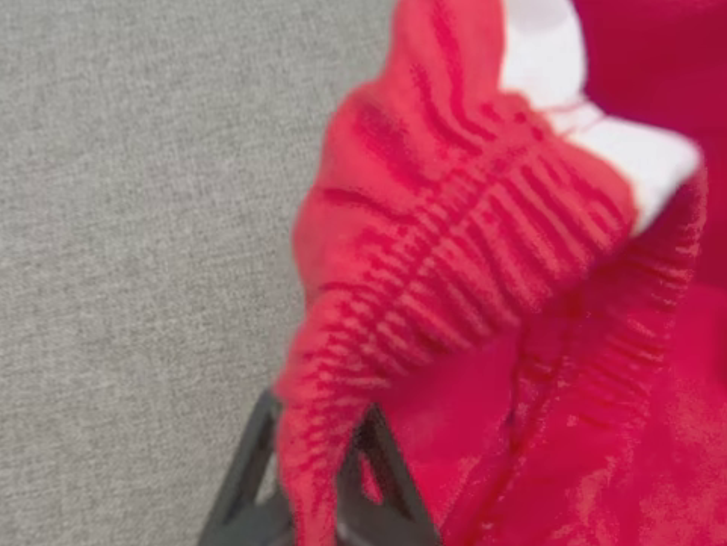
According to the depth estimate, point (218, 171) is 18.3 centimeters from the camera.
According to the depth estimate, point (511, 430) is 13.3 centimeters from the camera.
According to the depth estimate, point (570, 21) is 9.9 centimeters from the camera.
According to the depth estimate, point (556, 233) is 8.9 centimeters from the camera.
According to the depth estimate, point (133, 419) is 15.0 centimeters from the camera.
